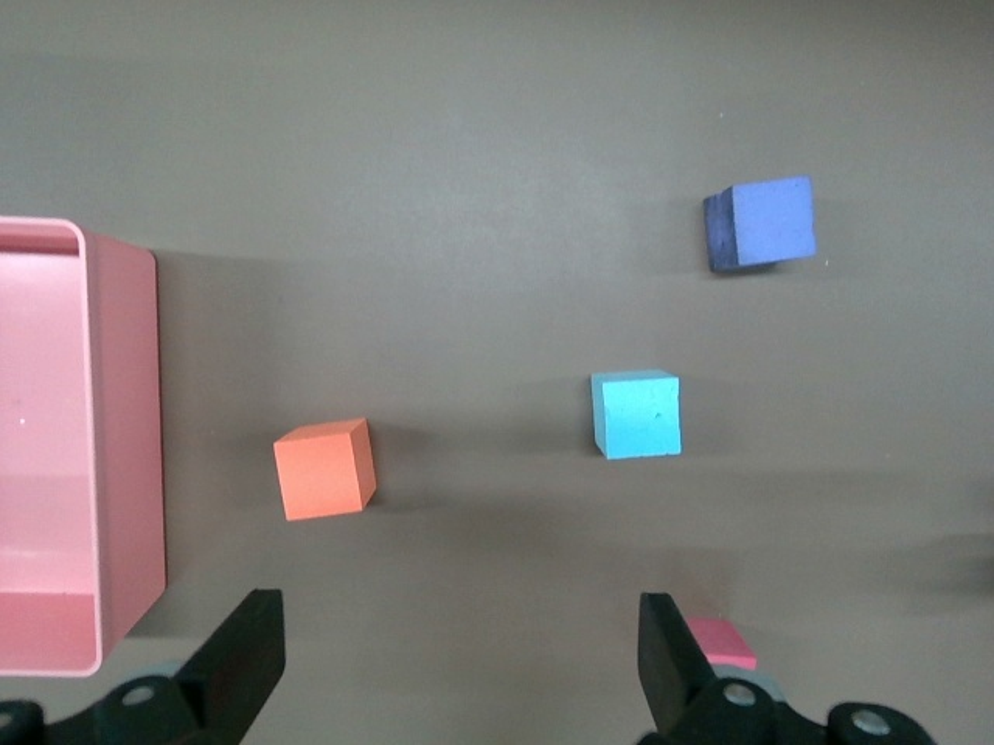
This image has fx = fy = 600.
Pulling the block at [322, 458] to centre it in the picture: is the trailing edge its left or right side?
left

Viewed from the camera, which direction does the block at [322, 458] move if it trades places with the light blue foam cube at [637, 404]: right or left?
right

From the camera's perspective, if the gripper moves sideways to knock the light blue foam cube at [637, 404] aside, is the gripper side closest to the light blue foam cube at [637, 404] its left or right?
right

